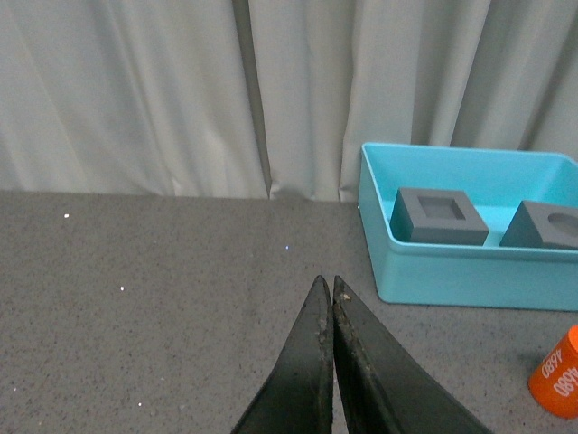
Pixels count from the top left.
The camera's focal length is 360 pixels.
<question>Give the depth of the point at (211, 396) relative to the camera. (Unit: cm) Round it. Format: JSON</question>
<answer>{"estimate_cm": 34}</answer>
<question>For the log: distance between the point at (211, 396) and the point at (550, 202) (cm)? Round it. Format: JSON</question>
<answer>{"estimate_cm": 58}</answer>
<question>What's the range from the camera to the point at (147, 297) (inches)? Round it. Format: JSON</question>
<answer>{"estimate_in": 17}</answer>
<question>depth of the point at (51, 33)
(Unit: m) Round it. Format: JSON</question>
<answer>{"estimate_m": 0.46}</answer>
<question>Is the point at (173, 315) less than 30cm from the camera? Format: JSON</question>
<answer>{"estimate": false}</answer>
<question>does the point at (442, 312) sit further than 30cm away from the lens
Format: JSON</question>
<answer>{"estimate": true}</answer>
